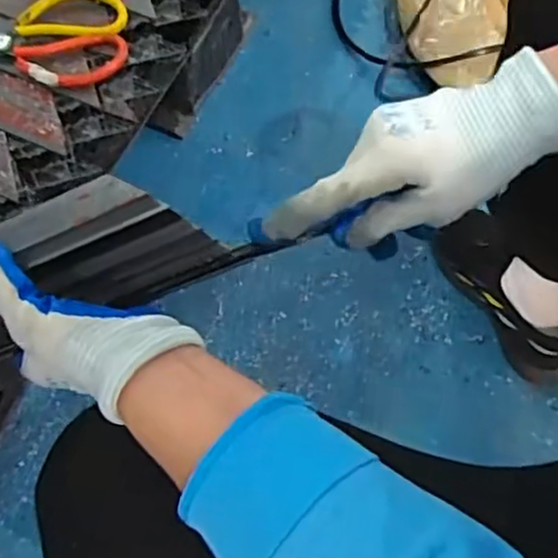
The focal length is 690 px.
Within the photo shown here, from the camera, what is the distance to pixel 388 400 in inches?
31.18

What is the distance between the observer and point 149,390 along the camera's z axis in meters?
0.364

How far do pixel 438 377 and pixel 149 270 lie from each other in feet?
1.558

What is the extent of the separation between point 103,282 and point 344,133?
1.924 feet

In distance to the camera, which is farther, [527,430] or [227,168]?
[227,168]

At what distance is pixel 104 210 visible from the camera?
0.376 metres

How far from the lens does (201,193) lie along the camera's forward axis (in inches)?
35.04

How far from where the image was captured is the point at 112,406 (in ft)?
1.219

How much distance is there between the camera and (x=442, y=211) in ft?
1.221

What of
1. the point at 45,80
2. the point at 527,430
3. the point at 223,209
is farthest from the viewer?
the point at 223,209

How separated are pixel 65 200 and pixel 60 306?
0.059 m

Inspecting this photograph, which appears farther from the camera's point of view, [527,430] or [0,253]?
[527,430]

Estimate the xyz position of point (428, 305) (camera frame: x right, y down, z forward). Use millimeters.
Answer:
(180, 31, 834)

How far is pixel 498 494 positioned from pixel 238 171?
57.2cm

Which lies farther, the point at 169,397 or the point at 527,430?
the point at 527,430

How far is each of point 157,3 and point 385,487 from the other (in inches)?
23.11

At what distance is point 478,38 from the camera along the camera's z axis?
0.909m

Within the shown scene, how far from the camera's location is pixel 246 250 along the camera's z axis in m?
0.405

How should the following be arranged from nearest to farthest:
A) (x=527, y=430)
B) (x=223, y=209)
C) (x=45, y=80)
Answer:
(x=45, y=80) → (x=527, y=430) → (x=223, y=209)

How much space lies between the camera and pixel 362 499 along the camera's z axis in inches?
12.15

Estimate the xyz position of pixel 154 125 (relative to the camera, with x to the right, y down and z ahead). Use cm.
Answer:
(-16.8, -20.7, 92.5)

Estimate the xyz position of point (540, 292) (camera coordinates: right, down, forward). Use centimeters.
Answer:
(26.4, 1.3, 69.7)

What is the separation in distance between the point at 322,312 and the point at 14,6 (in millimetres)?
464
